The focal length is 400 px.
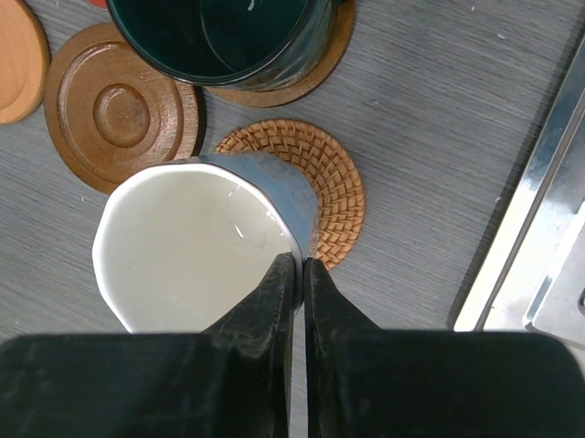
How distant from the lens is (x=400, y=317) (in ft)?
0.86

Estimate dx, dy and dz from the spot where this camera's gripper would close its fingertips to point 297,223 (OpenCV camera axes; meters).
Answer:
(0.000, -0.016, -0.001)

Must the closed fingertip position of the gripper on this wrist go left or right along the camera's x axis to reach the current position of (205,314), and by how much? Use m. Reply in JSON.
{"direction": "left", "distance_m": 0.040}

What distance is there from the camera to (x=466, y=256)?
0.799 ft

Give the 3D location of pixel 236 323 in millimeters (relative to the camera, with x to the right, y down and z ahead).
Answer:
(-12, 22, 83)

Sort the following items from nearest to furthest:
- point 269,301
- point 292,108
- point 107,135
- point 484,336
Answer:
point 484,336 < point 269,301 < point 292,108 < point 107,135

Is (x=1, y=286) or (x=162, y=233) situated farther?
(x=1, y=286)

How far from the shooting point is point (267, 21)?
0.750 feet

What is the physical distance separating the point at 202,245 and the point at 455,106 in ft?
0.53

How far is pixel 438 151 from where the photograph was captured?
9.17 inches

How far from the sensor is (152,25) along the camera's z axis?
175mm

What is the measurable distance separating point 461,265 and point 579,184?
81 millimetres

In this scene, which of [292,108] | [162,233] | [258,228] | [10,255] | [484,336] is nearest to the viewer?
[484,336]

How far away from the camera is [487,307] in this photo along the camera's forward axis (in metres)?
0.24

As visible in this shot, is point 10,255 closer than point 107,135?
No

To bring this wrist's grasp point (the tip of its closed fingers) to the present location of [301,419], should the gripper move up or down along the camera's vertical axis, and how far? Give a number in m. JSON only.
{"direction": "down", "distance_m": 0.134}

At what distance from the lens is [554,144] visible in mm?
213

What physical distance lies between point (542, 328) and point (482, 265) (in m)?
0.06

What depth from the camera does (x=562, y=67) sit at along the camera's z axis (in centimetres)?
20.9

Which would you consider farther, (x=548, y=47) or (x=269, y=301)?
(x=548, y=47)

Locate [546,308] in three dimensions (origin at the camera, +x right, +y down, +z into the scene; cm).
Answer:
(15.8, 5.6, 23.8)

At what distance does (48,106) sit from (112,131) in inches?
1.80

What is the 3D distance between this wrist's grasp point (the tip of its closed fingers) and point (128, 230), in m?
0.07

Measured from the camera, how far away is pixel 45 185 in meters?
0.29

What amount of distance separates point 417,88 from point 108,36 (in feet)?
0.63

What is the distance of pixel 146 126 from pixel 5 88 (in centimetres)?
10.7

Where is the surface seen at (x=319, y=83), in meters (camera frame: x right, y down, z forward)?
(0.016, -0.080, 0.232)
